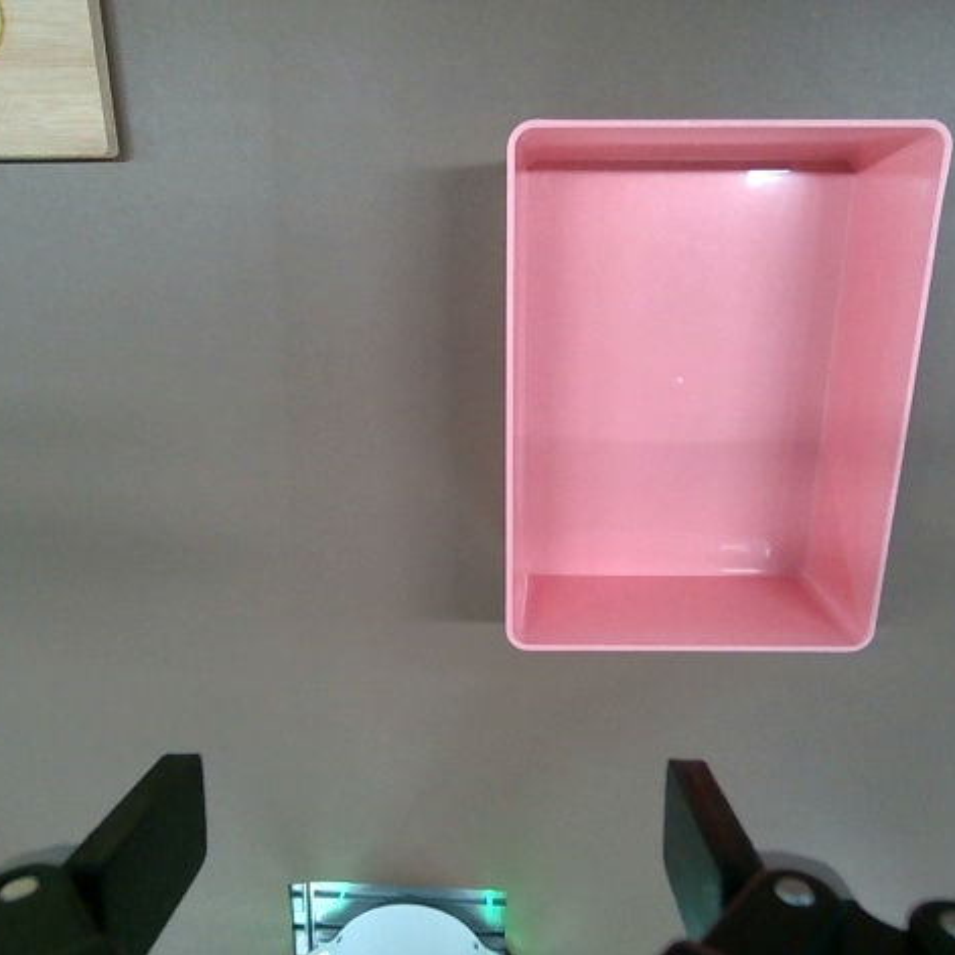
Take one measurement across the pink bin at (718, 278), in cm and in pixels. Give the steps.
Real size ≈ 32.2 cm
Edges: (728, 122), (728, 647)
Apparent size = 647 - 122 = 525 px
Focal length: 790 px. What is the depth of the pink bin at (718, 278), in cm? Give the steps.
Distance from the camera = focal length · real size / apparent size = 790 · 32.2 / 525 = 48.5 cm
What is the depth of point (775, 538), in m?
0.594
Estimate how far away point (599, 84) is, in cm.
50.4
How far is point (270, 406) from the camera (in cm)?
57.4
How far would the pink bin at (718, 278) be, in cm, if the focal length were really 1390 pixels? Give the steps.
Distance from the camera = focal length · real size / apparent size = 1390 · 32.2 / 525 = 85.3 cm
